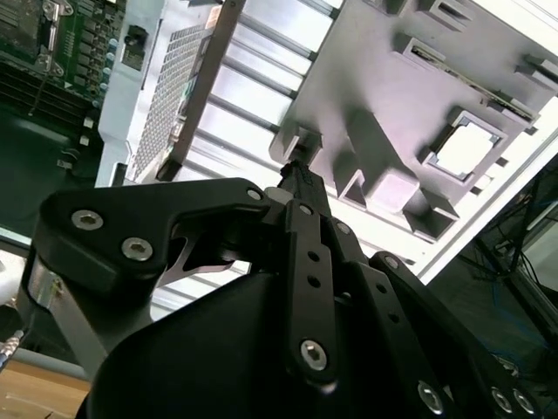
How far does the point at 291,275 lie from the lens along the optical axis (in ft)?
0.28

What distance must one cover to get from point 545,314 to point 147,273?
143.6 centimetres

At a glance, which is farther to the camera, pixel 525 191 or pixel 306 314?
pixel 525 191

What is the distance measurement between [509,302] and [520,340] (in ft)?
1.01

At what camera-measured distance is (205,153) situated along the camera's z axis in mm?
377

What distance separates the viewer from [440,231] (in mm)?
370

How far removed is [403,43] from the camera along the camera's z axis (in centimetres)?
29.8

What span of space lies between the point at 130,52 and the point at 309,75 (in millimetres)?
194

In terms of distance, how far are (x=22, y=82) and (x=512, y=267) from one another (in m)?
1.27

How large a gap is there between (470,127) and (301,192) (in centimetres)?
26.7

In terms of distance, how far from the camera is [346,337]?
8.4 cm

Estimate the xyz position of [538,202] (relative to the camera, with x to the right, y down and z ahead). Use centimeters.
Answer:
(86.3, -1.3, 113.2)

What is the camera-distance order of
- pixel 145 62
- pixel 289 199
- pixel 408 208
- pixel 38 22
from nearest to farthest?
1. pixel 289 199
2. pixel 145 62
3. pixel 38 22
4. pixel 408 208

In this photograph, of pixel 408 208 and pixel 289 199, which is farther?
pixel 408 208

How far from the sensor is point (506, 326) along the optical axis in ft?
5.53

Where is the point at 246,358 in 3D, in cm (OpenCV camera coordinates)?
(-0.6, 2.9, 6.7)

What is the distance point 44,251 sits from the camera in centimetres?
7.2

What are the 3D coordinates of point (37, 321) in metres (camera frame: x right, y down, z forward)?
(-0.059, 0.028, 0.083)

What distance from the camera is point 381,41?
0.31 metres

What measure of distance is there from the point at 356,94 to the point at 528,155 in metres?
0.20

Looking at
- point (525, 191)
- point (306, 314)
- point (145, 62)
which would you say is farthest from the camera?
point (525, 191)

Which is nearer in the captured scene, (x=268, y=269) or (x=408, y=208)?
(x=268, y=269)

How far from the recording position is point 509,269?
1.08m
